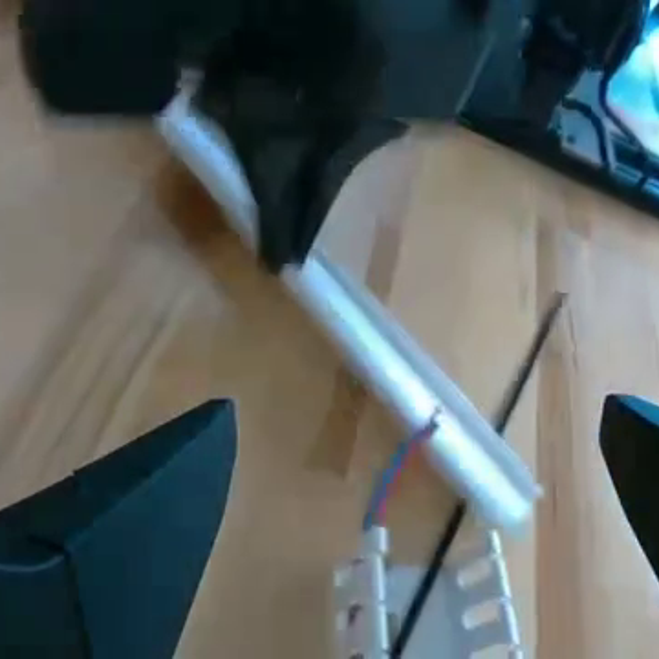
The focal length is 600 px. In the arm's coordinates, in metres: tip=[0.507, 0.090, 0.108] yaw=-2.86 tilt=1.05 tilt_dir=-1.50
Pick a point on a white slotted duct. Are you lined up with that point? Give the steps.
White slotted duct: pixel (449, 614)
Where the gripper would land if it went straight down: (278, 602)
Gap right in the picture: about 0.067 m
Gap up in the picture: about 0.002 m
Picture right, in the arm's axes = (cos(yaw), sin(yaw)) = (cos(-2.86), sin(-2.86)) = (-0.961, -0.278)
Picture up, in the arm's axes = (-sin(yaw), cos(yaw)) = (0.278, -0.961)
Move = gap right * picture right + gap up * picture up = 0.067 * (-0.961, -0.278) + 0.002 * (0.278, -0.961) = (-0.064, -0.021) m
Goal = tip + move = (0.507, 0.090) + (-0.064, -0.021) = (0.443, 0.069) m
Length of the move = sqrt((-0.064)^2 + (-0.021)^2) = 0.067 m
Lined up (within 0.02 m)? 0.067 >= 0.02, so no
